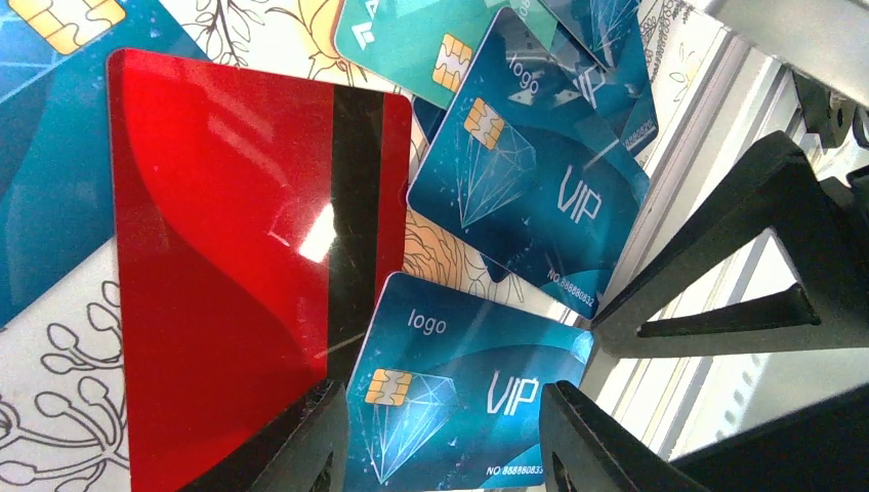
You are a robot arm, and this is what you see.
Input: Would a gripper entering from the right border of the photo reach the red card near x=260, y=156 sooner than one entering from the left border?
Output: no
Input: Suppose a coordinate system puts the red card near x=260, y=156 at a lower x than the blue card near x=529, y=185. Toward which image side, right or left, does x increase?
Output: right
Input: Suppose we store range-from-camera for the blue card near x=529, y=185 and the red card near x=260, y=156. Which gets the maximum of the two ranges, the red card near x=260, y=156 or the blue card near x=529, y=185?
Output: the blue card
